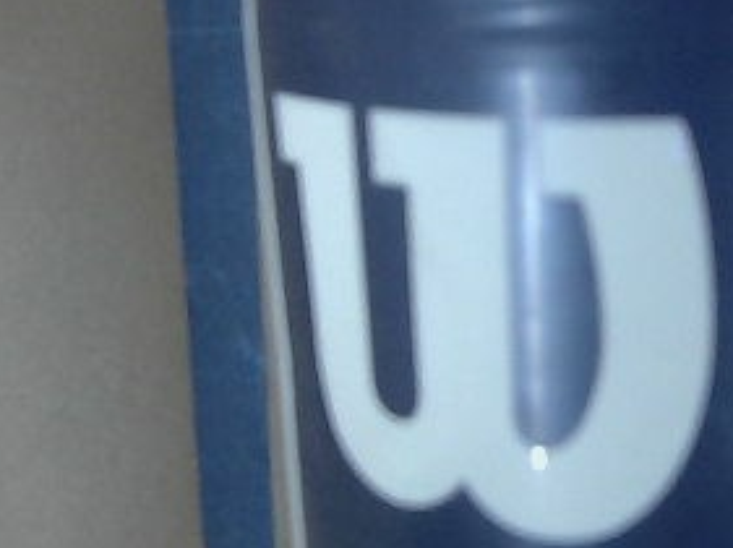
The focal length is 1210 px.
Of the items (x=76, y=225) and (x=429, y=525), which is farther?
(x=76, y=225)

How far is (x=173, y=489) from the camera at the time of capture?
176 mm

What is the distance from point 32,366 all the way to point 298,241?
8.6 centimetres

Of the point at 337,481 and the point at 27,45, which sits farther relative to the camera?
the point at 27,45

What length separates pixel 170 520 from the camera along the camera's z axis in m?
0.177

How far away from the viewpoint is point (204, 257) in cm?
16.5

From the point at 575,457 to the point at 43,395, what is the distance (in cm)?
10.5

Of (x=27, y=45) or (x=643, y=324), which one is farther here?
(x=27, y=45)

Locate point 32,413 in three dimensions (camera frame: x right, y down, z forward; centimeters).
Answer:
(-4.5, 1.9, 17.6)

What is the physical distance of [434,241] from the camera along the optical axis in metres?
0.087

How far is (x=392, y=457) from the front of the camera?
0.096m

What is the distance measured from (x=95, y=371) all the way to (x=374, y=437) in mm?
85

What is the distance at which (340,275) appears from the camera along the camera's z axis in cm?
9.4

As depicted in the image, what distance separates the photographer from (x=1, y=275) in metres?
0.171

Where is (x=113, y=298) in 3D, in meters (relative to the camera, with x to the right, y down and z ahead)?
(-0.033, 0.003, 0.169)

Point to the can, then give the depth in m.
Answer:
[674, 204], 0.081 m

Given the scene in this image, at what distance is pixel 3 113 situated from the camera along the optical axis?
16.4 centimetres

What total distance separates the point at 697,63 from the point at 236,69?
0.292 ft
